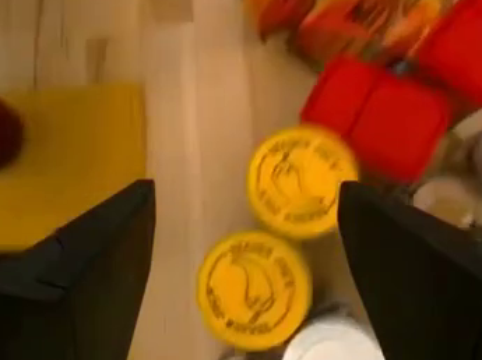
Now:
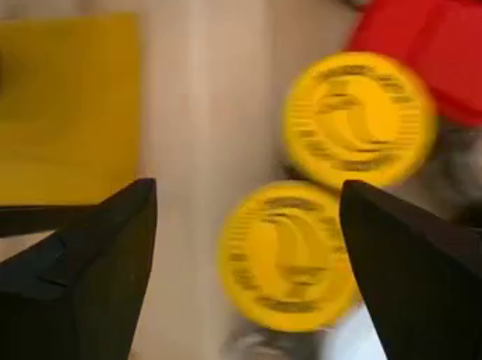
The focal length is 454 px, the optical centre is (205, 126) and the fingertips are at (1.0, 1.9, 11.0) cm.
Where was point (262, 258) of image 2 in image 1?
[230, 291]
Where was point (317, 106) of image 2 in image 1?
[273, 170]
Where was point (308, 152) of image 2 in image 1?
[265, 207]
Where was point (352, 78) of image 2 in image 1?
[298, 149]
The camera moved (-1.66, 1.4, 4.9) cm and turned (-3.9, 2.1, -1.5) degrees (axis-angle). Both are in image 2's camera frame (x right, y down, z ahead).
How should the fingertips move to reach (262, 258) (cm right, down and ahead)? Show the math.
Match in image 1: (230, 291)
Lens distortion: small
Without the rotation = (230, 291) rotated by (3.9, -2.1, 1.5) degrees = (209, 257)
Parallax in x = 209 - 262 = -53 px
Pixels from centre = 209 - 205 = 4 px
Depth = (focal length * move right - pixels from centre * move ahead) / parallax = (454 * (-1.66) - 4 * 4.9) / (-53) = (-753.64 - 19.6) / (-53) = -773.24 / (-53) = 14.6 cm
Right of the camera = (x - centre x) * depth / focal length = (262 - 205) * 14.6 / 454 = 1.8 cm
Down from the camera = (y - centre y) * depth / focal length = (258 - 126) * 14.6 / 454 = 4.2 cm
From the fingertips = (right, down, depth) - fingertips = (1.8, 4.2, 14.6) - (1.0, 1.9, 11.0) = (0.8, 2.3, 3.6) cm
Between the fingers? no
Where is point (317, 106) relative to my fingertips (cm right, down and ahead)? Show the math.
Match in image 1: (273, 170)
Lens distortion: small
Without the rotation = (273, 170) rotated by (3.9, -2.1, 1.5) degrees = (255, 140)
Parallax in x = 255 - 317 = -62 px
Pixels from centre = 255 - 205 = 50 px
Depth = (focal length * move right - pixels from centre * move ahead) / parallax = (454 * (-1.66) - 50 * 4.9) / (-62) = (-753.64 - 245) / (-62) = -998.64 / (-62) = 16.1 cm
Right of the camera = (x - centre x) * depth / focal length = (317 - 205) * 16.1 / 454 = 4.0 cm
Down from the camera = (y - centre y) * depth / focal length = (106 - 126) * 16.1 / 454 = -0.7 cm
From the fingertips = (right, down, depth) - fingertips = (4.0, -0.7, 16.1) - (1.0, 1.9, 11.0) = (3.0, -2.6, 5.1) cm
Between the fingers? no
